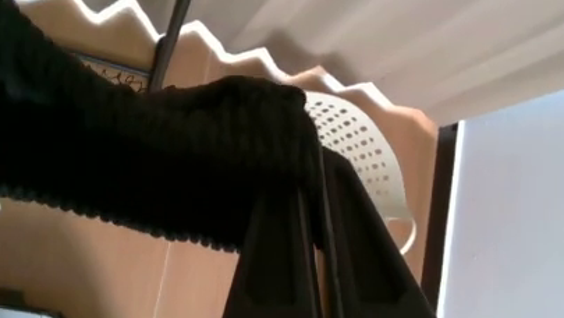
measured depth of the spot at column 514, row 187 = 125.9cm
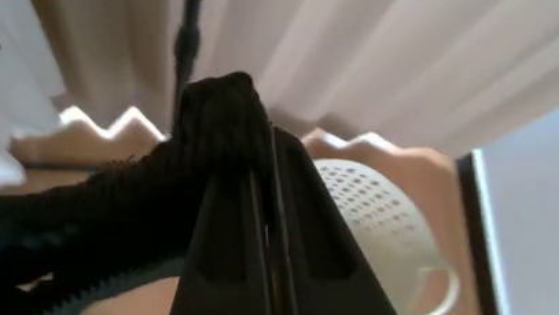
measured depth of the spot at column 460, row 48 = 99.4cm
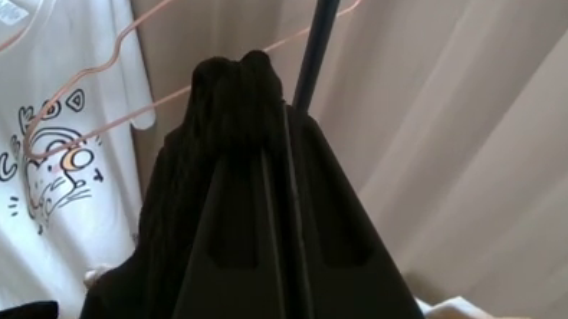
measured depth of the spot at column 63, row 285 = 82.6cm
